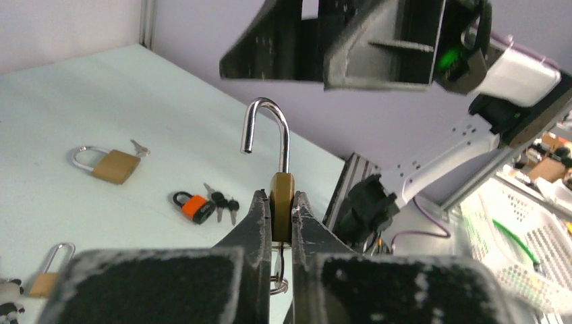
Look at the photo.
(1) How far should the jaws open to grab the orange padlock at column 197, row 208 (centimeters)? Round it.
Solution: Roughly 4 cm.
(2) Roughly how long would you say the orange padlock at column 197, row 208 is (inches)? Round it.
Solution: Roughly 3 in.
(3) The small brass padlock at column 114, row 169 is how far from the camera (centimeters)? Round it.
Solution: Roughly 50 cm.
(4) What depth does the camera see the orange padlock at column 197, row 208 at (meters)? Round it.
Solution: Roughly 0.50 m.
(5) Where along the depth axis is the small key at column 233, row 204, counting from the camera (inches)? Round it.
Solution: Roughly 22 in.
